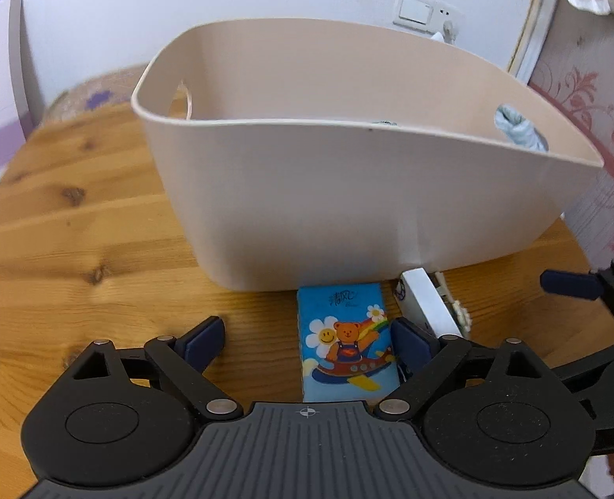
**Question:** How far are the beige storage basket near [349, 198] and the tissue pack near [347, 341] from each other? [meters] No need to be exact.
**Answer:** approx. 0.08 meters

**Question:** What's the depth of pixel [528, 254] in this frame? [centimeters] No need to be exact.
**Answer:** approx. 22 centimeters

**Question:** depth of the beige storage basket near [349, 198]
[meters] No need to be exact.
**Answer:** approx. 0.10 meters

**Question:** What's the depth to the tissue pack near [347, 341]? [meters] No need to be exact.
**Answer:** approx. 0.14 meters

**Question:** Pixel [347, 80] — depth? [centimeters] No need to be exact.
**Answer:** approx. 25 centimeters

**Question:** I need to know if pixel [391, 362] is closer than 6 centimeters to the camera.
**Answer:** no

